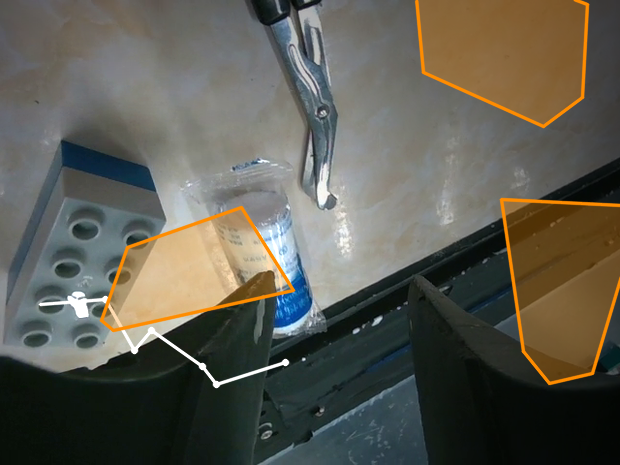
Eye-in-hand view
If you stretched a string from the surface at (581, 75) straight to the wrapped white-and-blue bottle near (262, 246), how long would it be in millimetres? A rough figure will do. 236 millimetres
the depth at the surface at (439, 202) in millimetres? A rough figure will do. 273 millimetres
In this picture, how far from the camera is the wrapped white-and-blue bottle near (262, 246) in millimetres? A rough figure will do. 188 millimetres
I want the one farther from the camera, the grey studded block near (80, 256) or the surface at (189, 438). the grey studded block near (80, 256)
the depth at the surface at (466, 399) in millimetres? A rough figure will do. 81 millimetres
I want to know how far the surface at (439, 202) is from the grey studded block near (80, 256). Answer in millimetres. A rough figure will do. 210 millimetres
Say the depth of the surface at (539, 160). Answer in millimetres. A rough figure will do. 294 millimetres
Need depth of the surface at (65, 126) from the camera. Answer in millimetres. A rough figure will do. 153 millimetres
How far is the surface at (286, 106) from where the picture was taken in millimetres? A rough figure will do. 184 millimetres
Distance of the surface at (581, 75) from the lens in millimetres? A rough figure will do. 258 millimetres
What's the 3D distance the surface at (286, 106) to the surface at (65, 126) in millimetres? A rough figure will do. 84 millimetres
